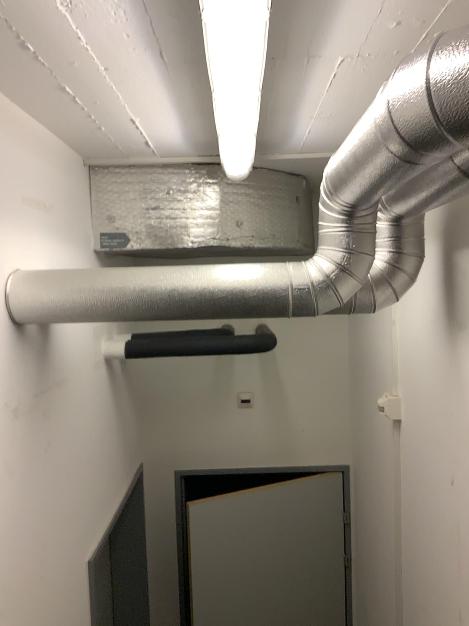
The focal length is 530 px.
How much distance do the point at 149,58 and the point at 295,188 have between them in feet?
4.29

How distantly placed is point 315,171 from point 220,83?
1378 millimetres

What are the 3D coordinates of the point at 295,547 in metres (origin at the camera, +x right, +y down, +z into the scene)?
(0.34, 1.32, 2.88)

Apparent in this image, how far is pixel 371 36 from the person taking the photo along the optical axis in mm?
1068

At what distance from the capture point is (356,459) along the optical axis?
9.44 ft

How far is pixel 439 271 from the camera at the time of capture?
1.65m

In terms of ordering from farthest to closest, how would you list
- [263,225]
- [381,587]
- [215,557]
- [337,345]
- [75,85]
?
[337,345] > [215,557] > [381,587] > [263,225] > [75,85]

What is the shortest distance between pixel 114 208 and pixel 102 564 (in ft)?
6.07

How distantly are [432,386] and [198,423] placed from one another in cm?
160

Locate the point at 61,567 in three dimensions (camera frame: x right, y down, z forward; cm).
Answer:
(-53, 81, 163)

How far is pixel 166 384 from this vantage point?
2.96 m

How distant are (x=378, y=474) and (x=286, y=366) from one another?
815 millimetres

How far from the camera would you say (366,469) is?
2.69 meters

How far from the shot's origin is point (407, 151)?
0.75 metres

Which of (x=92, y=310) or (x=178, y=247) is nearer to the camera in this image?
(x=92, y=310)

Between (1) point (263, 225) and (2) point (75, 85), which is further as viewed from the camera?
(1) point (263, 225)

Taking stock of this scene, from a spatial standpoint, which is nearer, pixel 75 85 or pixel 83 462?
pixel 75 85

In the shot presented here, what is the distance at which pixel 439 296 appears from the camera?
1653mm

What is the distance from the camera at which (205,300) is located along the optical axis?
133 centimetres

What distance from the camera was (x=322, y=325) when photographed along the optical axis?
2.95 meters

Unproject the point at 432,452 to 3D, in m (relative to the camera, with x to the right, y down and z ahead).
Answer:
(0.64, 0.47, 1.69)

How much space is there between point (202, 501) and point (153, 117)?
6.26ft

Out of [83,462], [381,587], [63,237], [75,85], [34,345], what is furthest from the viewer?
[381,587]
